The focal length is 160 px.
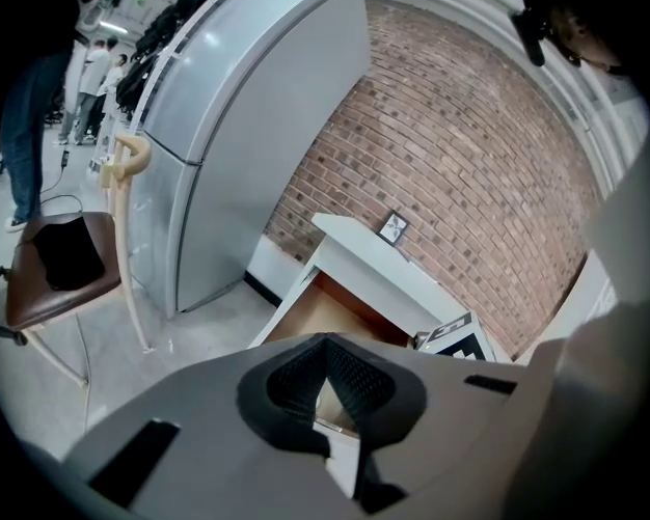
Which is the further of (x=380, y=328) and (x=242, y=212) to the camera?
(x=242, y=212)

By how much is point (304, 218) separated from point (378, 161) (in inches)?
19.17

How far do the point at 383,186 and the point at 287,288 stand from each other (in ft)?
2.621

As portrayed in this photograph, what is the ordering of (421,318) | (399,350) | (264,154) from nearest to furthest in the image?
(399,350) → (421,318) → (264,154)

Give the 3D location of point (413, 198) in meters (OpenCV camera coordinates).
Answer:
(0.436, -0.300, 0.684)

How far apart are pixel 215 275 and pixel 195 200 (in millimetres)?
450

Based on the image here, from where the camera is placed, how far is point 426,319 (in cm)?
27.7

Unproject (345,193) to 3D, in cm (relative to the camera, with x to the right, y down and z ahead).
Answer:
(10.4, -34.0, 76.3)

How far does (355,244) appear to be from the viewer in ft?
0.745

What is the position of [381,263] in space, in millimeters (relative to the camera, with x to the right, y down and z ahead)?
(82, 5, 220)

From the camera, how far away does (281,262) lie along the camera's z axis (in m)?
0.937

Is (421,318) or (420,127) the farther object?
(420,127)

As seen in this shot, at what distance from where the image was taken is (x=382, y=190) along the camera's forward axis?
0.714 m

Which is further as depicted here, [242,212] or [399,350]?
[242,212]

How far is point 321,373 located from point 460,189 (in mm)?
951

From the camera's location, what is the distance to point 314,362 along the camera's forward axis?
9.0 centimetres

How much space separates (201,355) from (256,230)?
673 millimetres

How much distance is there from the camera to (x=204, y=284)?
63.8cm

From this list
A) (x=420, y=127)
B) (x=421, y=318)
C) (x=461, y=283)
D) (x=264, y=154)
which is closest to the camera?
(x=421, y=318)

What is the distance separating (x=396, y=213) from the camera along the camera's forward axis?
28.24 inches

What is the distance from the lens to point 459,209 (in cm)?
63.1

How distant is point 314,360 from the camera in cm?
9.0

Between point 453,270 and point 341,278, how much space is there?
2.563 feet
